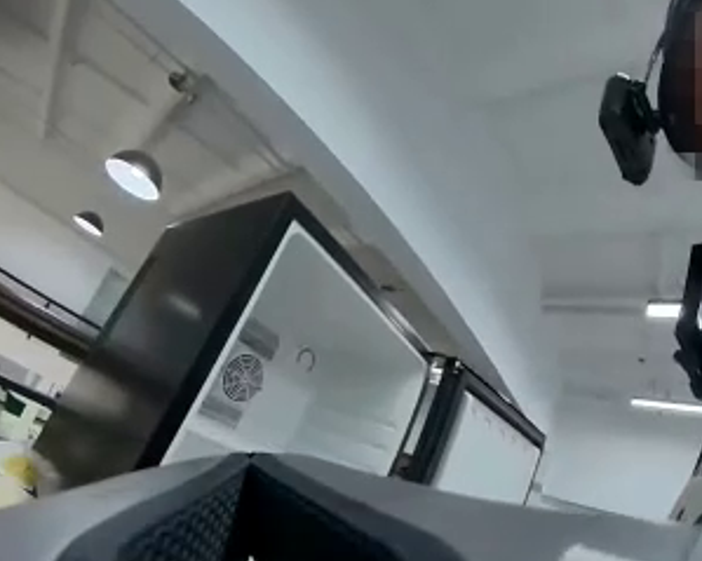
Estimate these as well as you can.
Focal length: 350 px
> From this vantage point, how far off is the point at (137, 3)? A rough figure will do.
~1.0 metres
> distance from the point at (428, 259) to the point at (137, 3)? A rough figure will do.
~1.9 metres
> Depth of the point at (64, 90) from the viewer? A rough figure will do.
~2.8 metres
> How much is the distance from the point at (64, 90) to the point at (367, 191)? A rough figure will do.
~3.8 metres
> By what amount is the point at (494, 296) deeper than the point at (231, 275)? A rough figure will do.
~2.6 metres
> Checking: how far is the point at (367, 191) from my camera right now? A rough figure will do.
~1.7 metres
